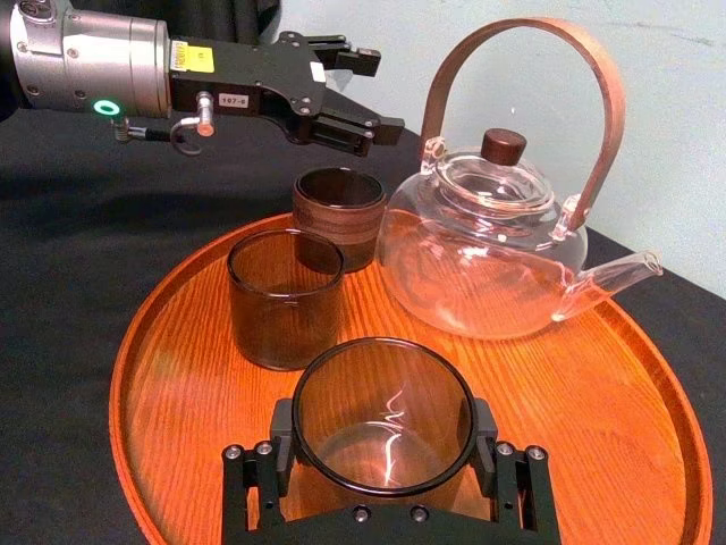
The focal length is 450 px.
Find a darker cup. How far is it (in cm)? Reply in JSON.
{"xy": [286, 301], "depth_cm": 22.9}
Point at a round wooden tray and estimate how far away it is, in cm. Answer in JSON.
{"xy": [585, 388], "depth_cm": 27.4}
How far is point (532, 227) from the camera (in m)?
0.268
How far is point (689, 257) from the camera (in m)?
0.399
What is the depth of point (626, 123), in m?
0.411
